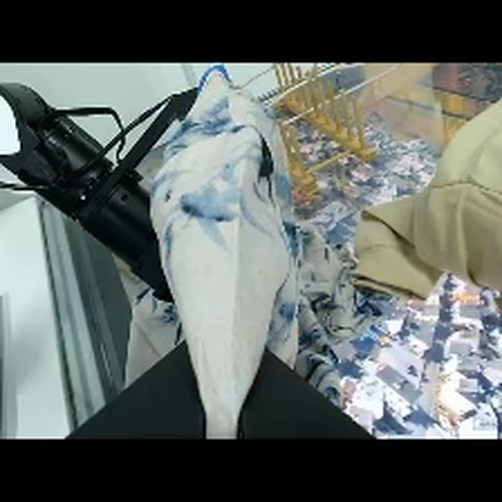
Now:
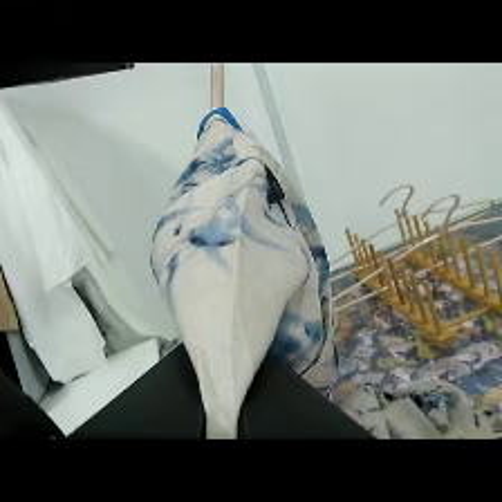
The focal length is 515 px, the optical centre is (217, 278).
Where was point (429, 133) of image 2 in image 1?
out of view
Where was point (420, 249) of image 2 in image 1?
[294, 96]
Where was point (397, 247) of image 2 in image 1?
[274, 93]
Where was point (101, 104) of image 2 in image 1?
out of view
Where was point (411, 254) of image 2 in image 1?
[286, 100]
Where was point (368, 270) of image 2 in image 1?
hidden
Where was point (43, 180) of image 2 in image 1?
out of view
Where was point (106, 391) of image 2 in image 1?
out of view
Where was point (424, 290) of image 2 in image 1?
[295, 137]
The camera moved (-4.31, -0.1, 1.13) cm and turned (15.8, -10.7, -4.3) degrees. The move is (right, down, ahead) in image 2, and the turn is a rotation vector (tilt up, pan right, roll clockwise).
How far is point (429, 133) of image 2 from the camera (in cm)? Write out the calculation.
Match in image 1: out of view, so can't triangulate
Depth: about 117.0 cm
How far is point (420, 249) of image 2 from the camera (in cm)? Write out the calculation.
Match in image 1: (294, 96)
Lens distortion: small
Without the rotation = (294, 96) rotated by (-15.8, 10.7, 4.3) degrees = (398, 250)
Shift in x = 398 - 420 = -22 px
Pixels from centre = 398 - 217 = 181 px
Depth = (focal length * move right - pixels from centre * move ahead) / shift = (515 * (-4.31) - 181 * 1.13) / (-22) = (-2219.65 - 204.53) / (-22) = -2424.18 / (-22) = 110.2 cm
